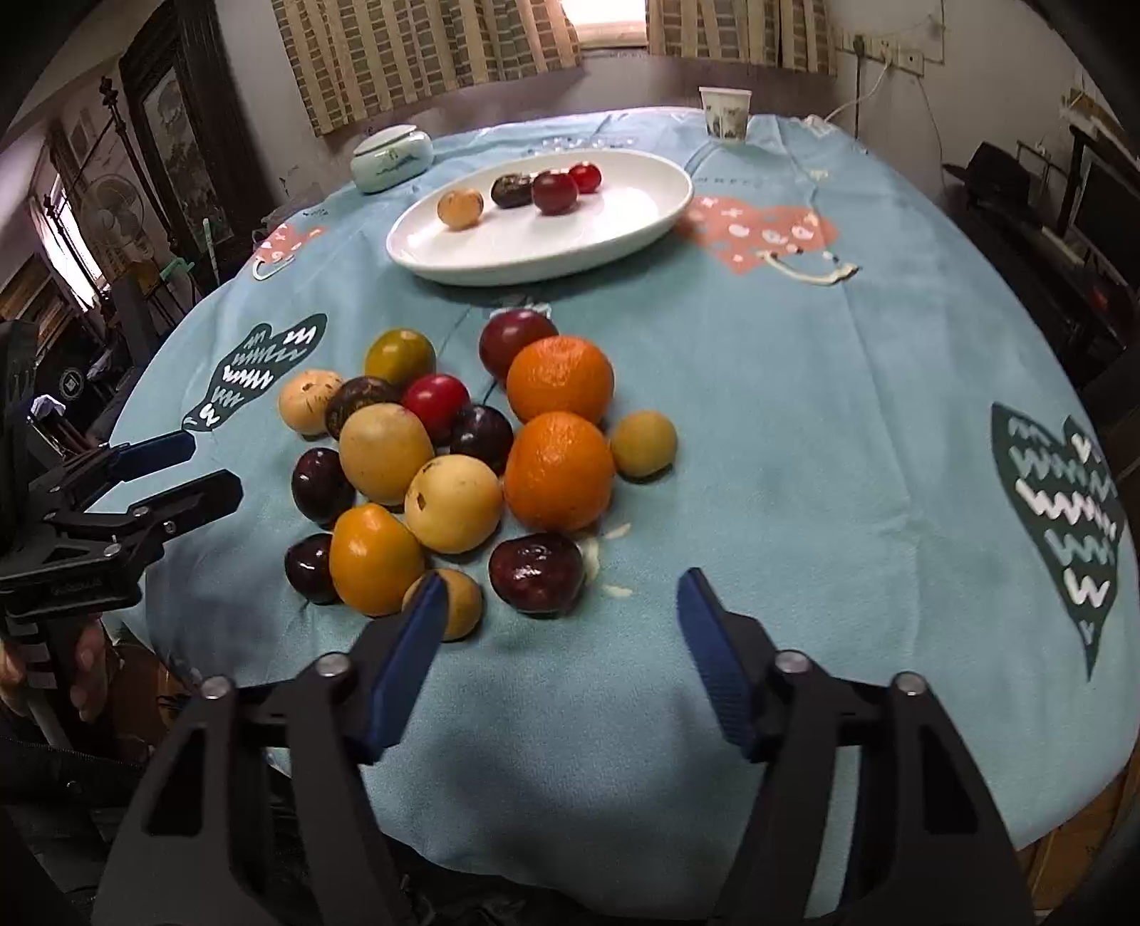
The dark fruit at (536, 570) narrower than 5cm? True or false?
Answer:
True
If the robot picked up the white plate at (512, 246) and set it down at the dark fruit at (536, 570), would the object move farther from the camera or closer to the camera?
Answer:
Closer
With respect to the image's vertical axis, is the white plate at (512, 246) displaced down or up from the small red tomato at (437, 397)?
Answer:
Up
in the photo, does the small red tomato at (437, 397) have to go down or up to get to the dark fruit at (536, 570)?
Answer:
Down
